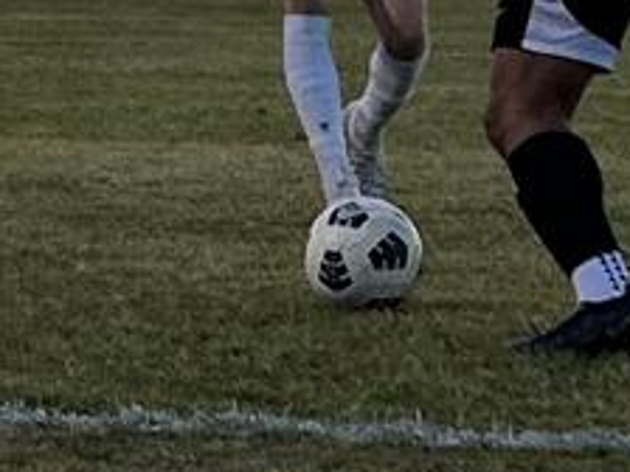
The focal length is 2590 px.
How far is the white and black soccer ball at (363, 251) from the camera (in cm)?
687.9
